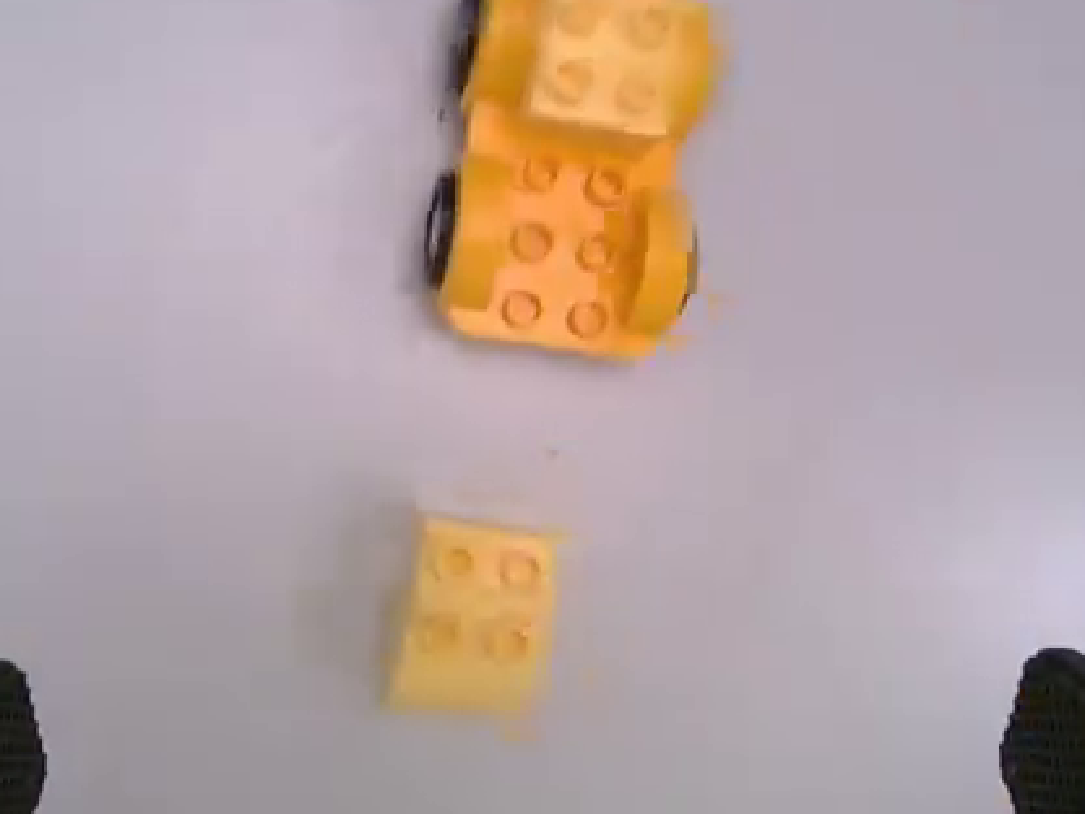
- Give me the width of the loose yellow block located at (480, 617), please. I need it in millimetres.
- 37 millimetres, roughly.
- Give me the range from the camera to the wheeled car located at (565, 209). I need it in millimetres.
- 238 millimetres from the camera.
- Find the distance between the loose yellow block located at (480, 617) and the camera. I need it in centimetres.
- It's roughly 23.1 centimetres from the lens.
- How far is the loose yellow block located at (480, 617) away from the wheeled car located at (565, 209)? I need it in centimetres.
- Looks like 9.6 centimetres.
